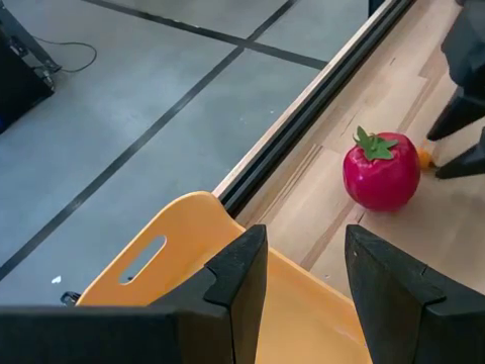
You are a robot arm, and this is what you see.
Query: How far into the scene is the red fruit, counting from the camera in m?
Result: About 0.26 m from the camera.
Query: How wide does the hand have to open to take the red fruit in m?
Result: Roughly 0.06 m.
